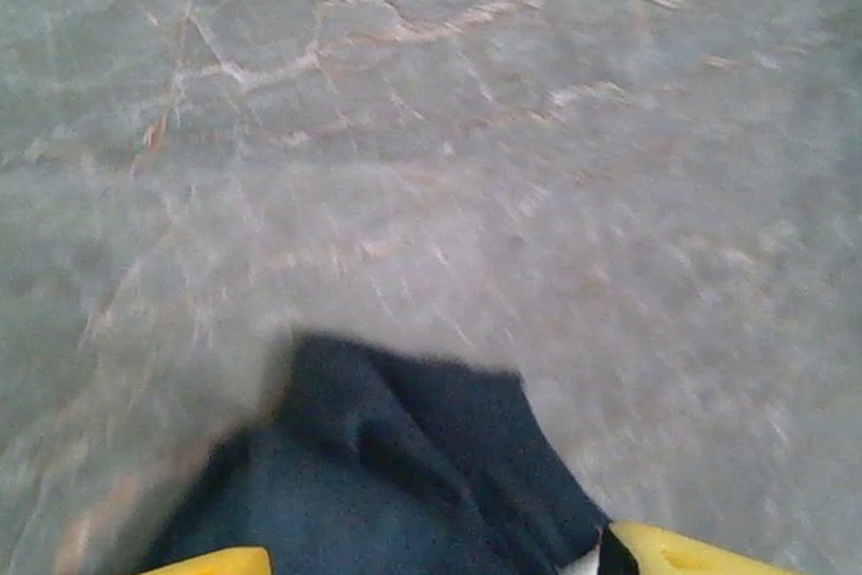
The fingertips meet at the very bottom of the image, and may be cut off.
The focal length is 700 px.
- would 4 cm of forward travel leave the gripper short of the navy shirt @ <398, 496>
= Yep
- how far left or right do the fingers have to go to be in line with the navy shirt @ <398, 496>
Report lengths in centimetres. Leave out the unit. Use signs: + is left.
= 1.0
